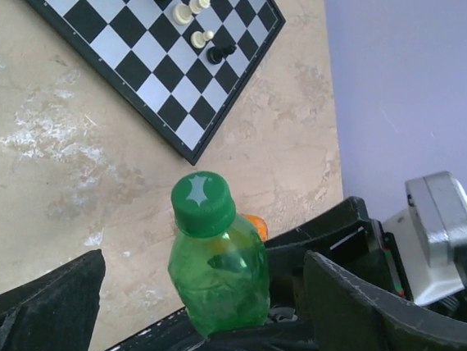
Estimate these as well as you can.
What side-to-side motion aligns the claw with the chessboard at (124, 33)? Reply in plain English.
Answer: The sideways correction needed to align the end effector with the chessboard at (124, 33) is 4.2 in to the left.
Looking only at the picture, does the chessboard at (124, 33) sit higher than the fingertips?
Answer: Yes.
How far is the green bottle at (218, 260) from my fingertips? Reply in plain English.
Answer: The separation between the fingertips and the green bottle at (218, 260) measures 2.0 in.
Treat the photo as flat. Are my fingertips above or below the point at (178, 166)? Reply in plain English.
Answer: In the photo, the fingertips are below the point at (178, 166).
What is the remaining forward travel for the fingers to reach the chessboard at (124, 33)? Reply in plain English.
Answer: The gripper's remaining advance to be level with the chessboard at (124, 33) is 13.2 in.
